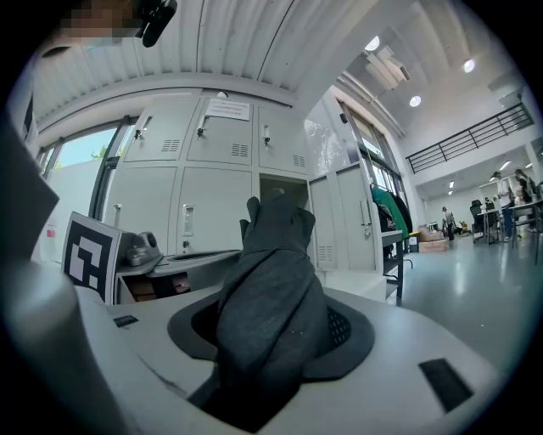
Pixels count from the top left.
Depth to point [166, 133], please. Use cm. 38.6
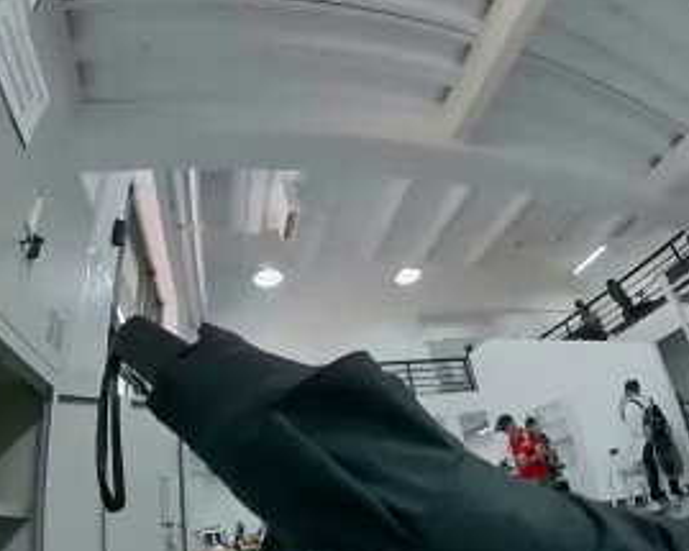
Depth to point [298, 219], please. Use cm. 503.9
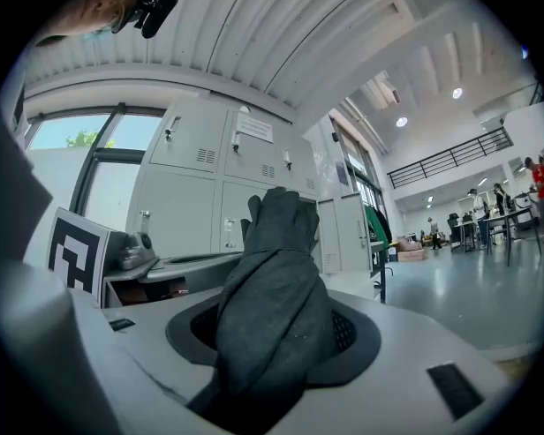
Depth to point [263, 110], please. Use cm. 129.7
